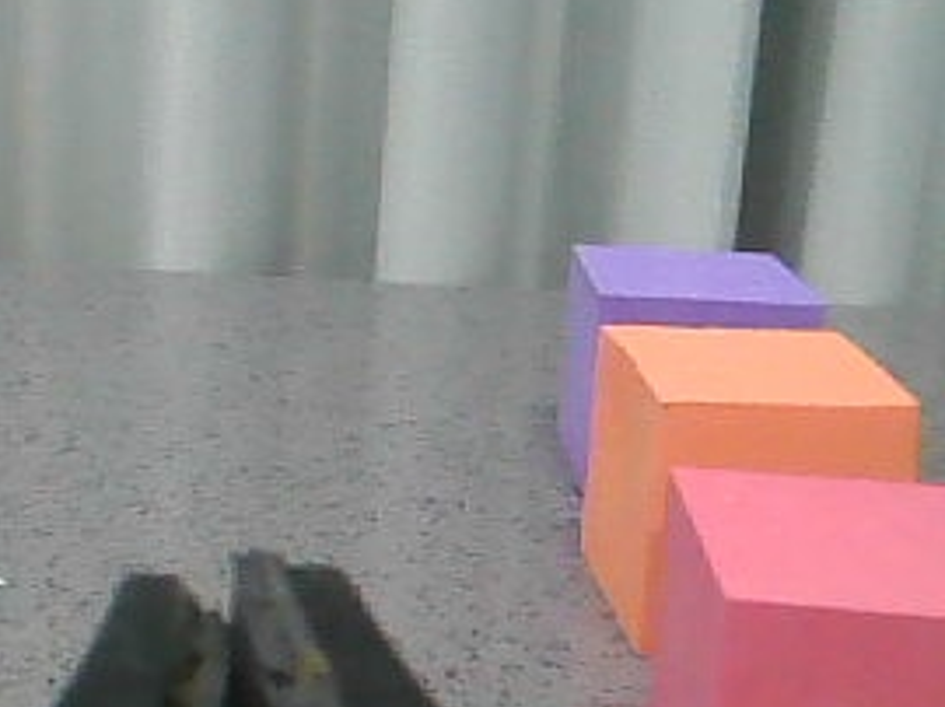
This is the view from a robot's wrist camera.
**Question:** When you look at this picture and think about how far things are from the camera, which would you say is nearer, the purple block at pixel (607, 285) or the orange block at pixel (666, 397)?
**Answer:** The orange block.

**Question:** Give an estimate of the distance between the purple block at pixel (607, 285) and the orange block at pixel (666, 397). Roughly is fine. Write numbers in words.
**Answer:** Ten centimetres.

